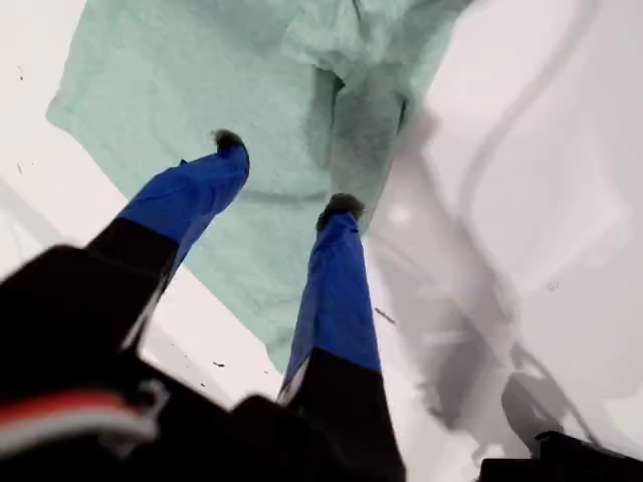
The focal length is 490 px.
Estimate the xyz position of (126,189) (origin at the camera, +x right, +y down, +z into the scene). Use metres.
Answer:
(-0.140, -0.038, 0.361)

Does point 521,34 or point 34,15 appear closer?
point 521,34

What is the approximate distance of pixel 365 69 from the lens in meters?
0.25

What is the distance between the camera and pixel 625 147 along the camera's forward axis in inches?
8.90

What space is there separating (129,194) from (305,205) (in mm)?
145

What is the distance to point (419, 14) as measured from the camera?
0.767ft

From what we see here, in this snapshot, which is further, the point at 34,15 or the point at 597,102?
the point at 34,15

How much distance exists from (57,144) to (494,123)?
315 millimetres

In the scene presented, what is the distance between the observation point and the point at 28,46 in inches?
14.09

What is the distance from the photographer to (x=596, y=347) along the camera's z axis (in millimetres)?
261

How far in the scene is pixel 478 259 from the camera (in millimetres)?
272

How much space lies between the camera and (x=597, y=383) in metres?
0.27

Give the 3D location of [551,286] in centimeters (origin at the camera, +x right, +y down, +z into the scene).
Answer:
(12.2, 2.4, 26.0)

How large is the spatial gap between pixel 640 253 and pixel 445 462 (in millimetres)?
177

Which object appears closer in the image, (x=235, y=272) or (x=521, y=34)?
(x=521, y=34)

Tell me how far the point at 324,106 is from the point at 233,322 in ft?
0.58

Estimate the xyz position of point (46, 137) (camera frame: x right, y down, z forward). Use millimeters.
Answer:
(-208, -80, 380)

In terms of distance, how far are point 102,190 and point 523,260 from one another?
29.8 cm

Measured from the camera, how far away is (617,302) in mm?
250

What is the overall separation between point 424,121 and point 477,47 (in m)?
0.04

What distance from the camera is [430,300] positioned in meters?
0.29
